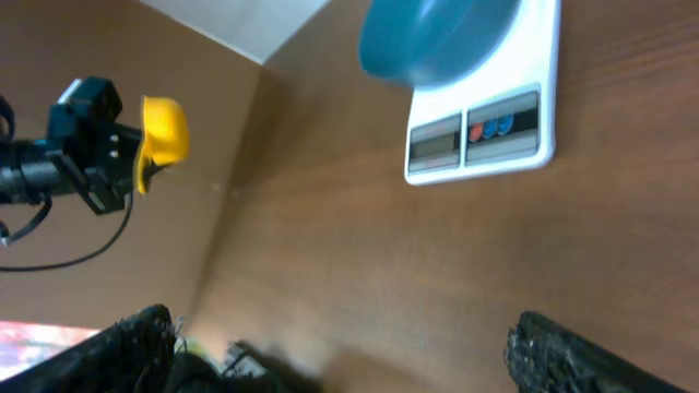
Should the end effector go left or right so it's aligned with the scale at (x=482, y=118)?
right
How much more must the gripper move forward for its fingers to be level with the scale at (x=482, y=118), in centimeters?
25.3
